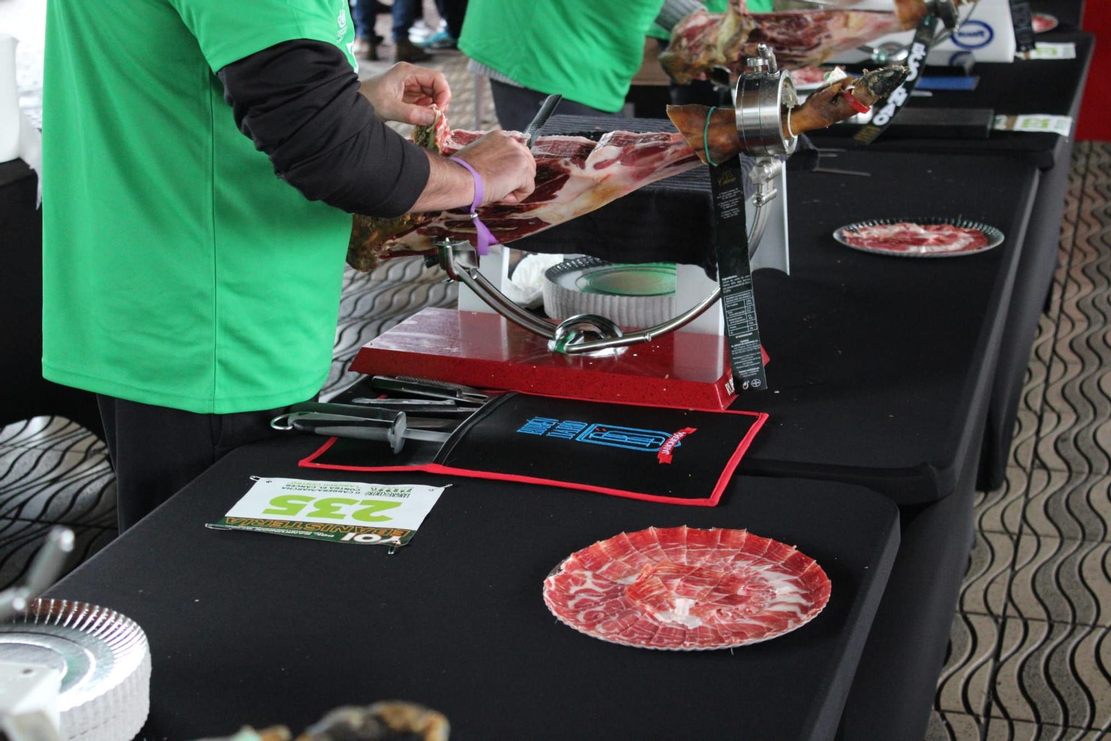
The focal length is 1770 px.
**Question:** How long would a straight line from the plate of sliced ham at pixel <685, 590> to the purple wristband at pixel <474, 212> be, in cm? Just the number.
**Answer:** 56.7

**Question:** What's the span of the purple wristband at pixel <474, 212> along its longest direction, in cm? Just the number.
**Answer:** 11.2

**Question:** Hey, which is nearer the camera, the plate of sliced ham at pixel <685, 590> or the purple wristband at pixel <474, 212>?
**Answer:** plate of sliced ham

